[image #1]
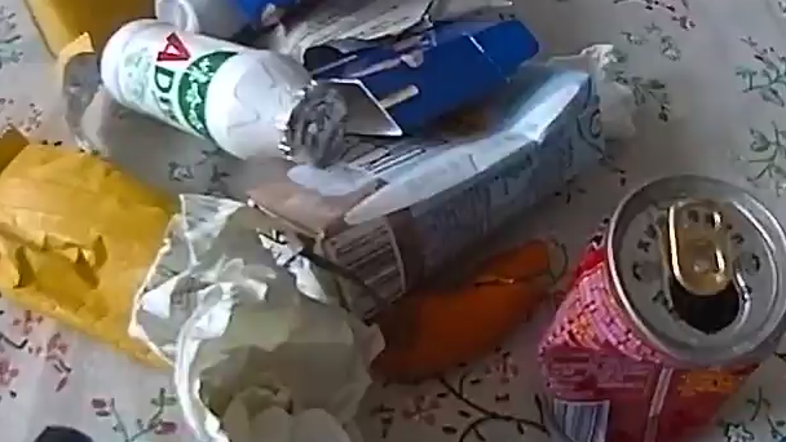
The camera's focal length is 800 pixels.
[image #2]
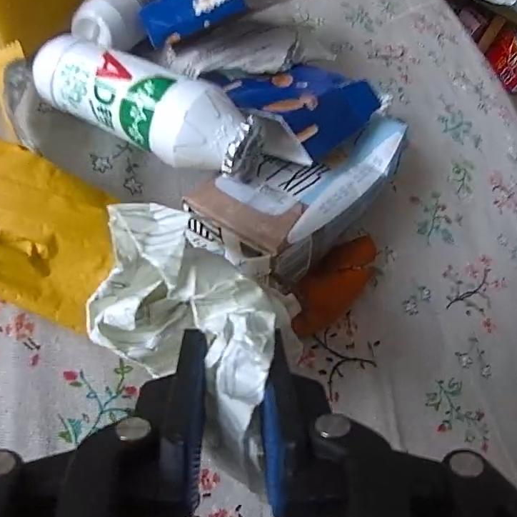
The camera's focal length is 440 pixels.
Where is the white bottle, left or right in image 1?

Left

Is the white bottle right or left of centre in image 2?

Left

